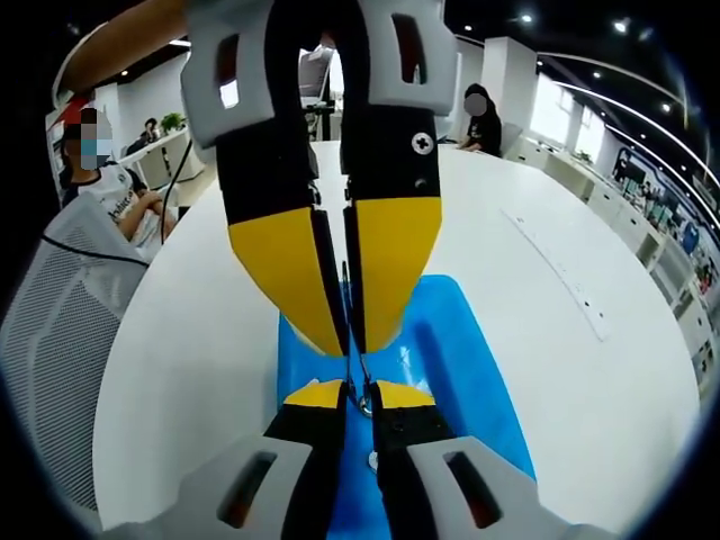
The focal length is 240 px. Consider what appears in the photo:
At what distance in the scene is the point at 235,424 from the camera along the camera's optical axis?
0.125 m

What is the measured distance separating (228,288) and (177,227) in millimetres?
207

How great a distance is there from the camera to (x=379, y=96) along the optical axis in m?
0.044

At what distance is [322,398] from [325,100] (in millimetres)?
907

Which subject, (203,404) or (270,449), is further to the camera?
(203,404)

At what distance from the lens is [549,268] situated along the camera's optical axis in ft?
0.877

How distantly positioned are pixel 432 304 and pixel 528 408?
0.415 feet

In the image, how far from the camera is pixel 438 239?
293 millimetres

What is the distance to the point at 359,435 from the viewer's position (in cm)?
12.8

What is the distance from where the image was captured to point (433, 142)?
4.9cm

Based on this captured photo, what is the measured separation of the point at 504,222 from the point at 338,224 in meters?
0.278

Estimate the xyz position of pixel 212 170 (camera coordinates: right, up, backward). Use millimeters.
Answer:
(-2175, 1512, -2707)

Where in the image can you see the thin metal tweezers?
[347,293]

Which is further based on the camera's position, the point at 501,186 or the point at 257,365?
the point at 501,186

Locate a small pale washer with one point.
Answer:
(372, 459)

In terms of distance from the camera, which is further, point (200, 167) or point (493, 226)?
point (200, 167)

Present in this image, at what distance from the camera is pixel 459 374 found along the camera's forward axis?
0.473 feet

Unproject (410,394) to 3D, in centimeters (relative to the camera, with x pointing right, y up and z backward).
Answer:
(2.0, -4.9, -8.8)

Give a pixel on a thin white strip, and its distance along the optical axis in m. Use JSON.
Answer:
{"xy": [564, 271], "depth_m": 0.264}

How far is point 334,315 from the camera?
0.064m
